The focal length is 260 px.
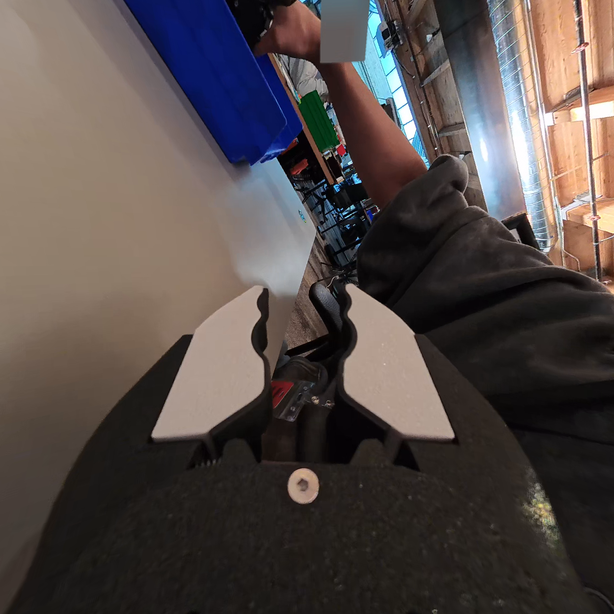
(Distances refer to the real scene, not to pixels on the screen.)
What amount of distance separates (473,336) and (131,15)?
55.7cm

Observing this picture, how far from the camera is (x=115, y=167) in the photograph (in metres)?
0.192

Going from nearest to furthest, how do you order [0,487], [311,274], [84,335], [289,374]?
[0,487], [84,335], [289,374], [311,274]

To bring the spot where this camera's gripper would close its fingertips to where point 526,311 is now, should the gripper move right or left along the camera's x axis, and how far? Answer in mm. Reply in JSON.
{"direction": "right", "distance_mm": 243}

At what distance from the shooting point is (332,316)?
19.80 inches

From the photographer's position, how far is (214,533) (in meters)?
0.043

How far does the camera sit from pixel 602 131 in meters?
2.896

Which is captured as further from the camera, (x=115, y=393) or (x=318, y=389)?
(x=318, y=389)

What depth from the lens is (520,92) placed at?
279.0 cm

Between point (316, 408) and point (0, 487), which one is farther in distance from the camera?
point (316, 408)

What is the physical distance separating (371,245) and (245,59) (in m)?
0.289

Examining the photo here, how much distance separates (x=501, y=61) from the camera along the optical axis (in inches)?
108.27

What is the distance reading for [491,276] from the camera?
1.021 ft

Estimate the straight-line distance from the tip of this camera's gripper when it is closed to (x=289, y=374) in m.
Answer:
0.251

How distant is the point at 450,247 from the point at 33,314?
16.29 inches

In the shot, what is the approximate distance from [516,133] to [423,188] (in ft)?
12.995

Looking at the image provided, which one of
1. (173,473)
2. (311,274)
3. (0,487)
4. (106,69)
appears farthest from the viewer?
(311,274)

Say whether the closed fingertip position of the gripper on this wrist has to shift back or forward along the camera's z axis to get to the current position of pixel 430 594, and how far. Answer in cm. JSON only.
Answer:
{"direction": "back", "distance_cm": 10.6}

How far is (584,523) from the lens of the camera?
193mm

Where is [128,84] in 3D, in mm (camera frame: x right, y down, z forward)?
(-170, -211, 245)

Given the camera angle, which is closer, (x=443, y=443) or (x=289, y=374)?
(x=443, y=443)

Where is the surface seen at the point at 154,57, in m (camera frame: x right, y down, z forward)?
(-0.184, -0.302, 0.311)

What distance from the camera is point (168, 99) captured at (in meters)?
0.299

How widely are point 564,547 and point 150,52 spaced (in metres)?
0.615

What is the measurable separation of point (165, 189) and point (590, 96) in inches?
177.58

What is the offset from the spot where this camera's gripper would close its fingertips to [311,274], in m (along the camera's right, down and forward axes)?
(0.049, -0.356, 2.729)

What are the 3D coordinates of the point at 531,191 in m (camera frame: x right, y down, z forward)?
(2.862, -1.471, 3.286)
